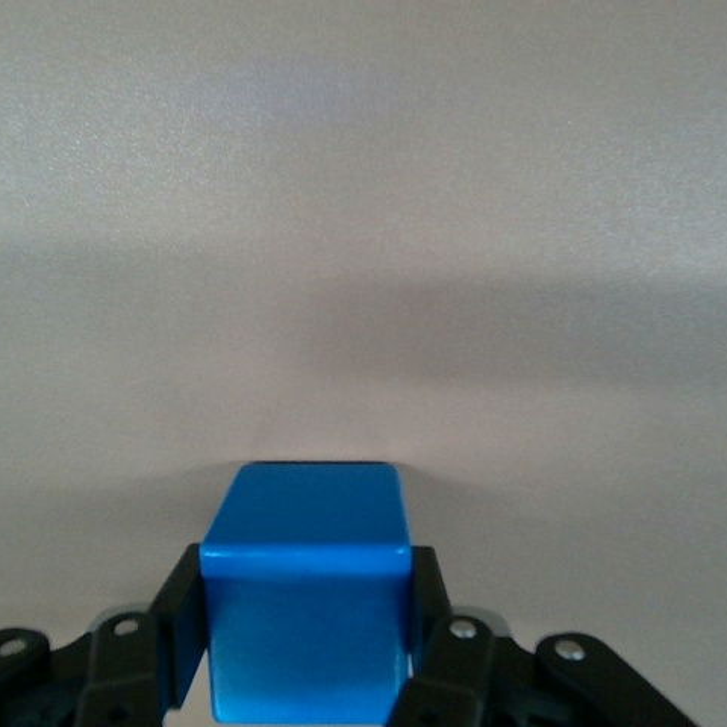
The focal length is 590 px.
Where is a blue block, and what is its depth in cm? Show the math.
Position in the image: (305, 556)
Edge pixels: (206, 593), (408, 593)
Size in pixels = 408 − 206 = 202 px
Actual size ≈ 4.6 cm
Distance = focal length × actual size / size in pixels = 590 × 4.6 / 202 = 13.4 cm
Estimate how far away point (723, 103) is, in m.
0.160
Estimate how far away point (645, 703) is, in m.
0.093
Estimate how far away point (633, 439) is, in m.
0.181
